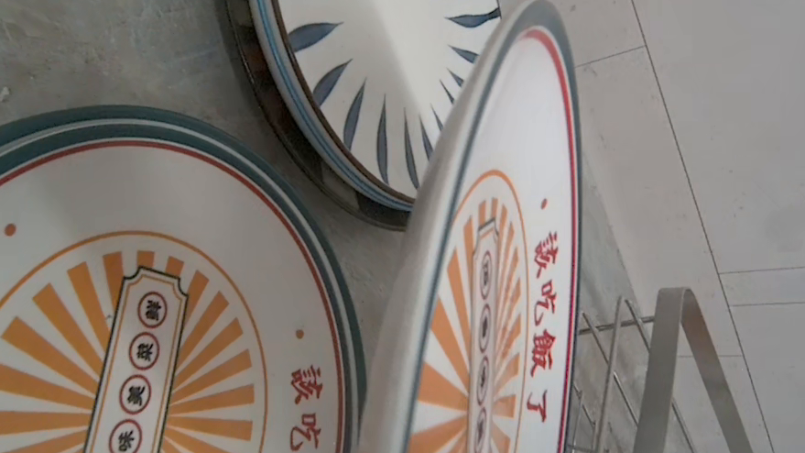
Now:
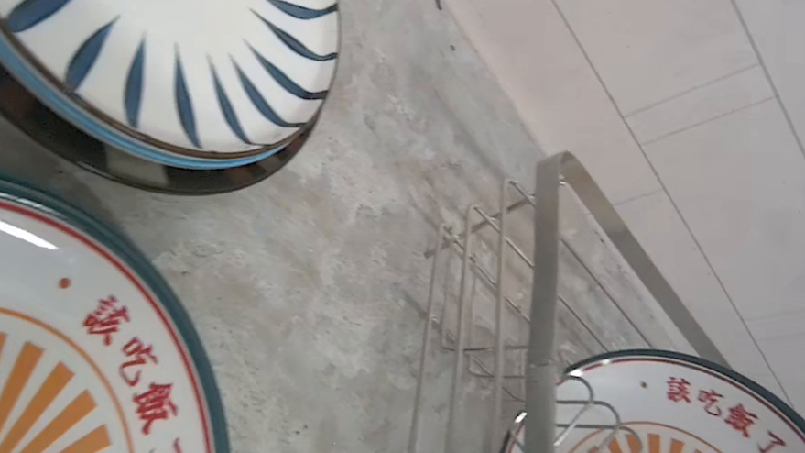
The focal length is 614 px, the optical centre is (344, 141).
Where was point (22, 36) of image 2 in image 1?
[296, 57]
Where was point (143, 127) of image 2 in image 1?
[354, 153]
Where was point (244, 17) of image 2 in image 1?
[434, 86]
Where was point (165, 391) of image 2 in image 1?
[321, 386]
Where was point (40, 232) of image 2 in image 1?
[268, 219]
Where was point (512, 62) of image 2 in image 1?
[618, 189]
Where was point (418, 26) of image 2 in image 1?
hidden
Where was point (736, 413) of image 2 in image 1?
out of view
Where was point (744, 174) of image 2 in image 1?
out of view
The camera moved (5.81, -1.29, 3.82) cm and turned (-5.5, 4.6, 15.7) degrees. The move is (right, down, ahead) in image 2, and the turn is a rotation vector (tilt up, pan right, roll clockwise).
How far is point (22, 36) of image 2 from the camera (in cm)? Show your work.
Match in image 1: (296, 57)
Lens distortion: small
Without the rotation = (296, 57) rotated by (5.5, -4.6, -15.7) degrees = (216, 19)
Disparity in x = 216 - 22 = 194 px
Pixels from centre = 216 - 344 = -128 px
Depth = (focal length * move right - pixels from centre * move ahead) / disparity = (614 * 5.81 - (-128) * 3.82) / 194 = (3567.34 - (-488.96)) / 194 = 4056.3 / 194 = 20.9 cm
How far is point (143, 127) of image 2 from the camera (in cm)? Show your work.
Match in image 1: (354, 153)
Lens distortion: small
Without the rotation = (354, 153) rotated by (5.5, -4.6, -15.7) degrees = (300, 98)
Disparity in x = 300 - 143 = 157 px
Pixels from centre = 300 - 344 = -44 px
Depth = (focal length * move right - pixels from centre * move ahead) / disparity = (614 * 5.81 - (-44) * 3.82) / 157 = (3567.34 - (-168.08)) / 157 = 3735.42 / 157 = 23.8 cm
